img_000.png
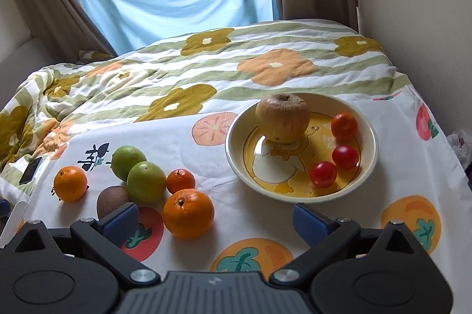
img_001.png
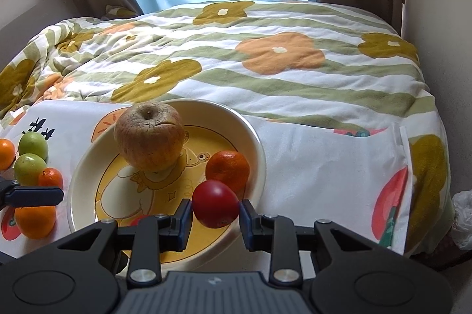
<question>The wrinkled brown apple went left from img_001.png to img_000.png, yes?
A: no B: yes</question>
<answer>A</answer>
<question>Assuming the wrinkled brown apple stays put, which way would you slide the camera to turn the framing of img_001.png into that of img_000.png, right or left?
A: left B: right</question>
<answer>A</answer>
